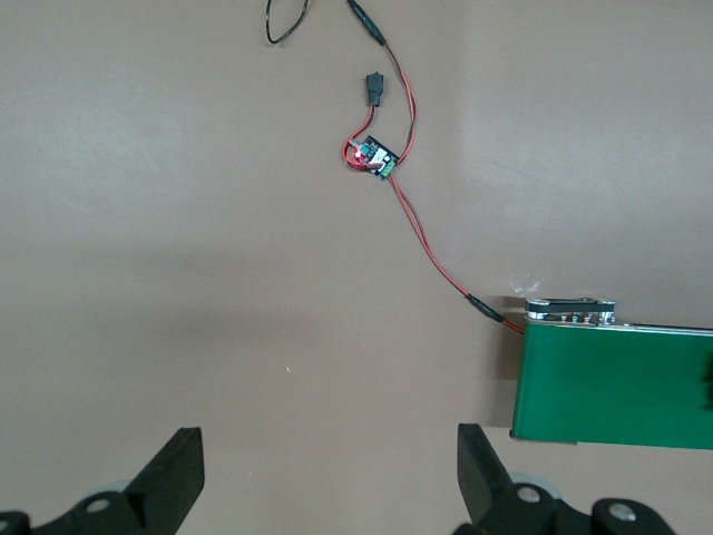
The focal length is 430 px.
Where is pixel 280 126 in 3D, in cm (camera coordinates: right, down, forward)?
(-10.1, -18.5, 54.7)

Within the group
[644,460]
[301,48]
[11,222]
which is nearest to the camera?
[301,48]

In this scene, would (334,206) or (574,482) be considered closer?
(334,206)

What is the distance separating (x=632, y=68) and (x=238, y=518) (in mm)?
815

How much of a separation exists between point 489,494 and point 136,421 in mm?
630

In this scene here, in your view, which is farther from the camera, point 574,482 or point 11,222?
point 574,482

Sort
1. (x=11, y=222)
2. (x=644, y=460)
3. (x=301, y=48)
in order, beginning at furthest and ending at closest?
(x=644, y=460), (x=11, y=222), (x=301, y=48)

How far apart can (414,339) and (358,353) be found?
0.264ft

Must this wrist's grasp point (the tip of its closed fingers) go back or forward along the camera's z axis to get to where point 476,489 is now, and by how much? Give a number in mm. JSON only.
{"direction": "back", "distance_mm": 38}

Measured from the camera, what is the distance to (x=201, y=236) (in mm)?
570

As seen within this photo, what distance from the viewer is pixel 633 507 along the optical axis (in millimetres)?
95

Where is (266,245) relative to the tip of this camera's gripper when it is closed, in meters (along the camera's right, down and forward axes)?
(-0.113, -0.097, 0.408)

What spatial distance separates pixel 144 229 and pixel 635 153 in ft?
2.122

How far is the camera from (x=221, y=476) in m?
0.626

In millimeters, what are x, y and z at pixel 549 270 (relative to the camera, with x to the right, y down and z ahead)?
(254, -3, 575)

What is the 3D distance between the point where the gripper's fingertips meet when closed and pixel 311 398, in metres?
0.460

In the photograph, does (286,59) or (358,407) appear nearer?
(286,59)

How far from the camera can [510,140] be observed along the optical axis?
54.8 centimetres

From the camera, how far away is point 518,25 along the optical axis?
525 millimetres

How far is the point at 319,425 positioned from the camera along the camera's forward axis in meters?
0.613

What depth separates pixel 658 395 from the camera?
1.729 feet

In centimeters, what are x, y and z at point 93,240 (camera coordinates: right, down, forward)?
(-35.6, -4.3, 57.1)

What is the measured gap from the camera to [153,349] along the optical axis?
1.953 feet

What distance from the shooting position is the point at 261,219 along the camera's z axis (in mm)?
566

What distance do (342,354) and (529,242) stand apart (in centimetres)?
29.3

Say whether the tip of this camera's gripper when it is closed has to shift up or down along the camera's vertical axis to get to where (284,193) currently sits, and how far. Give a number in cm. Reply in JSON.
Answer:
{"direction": "up", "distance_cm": 16.5}

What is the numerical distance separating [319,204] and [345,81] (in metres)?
0.156
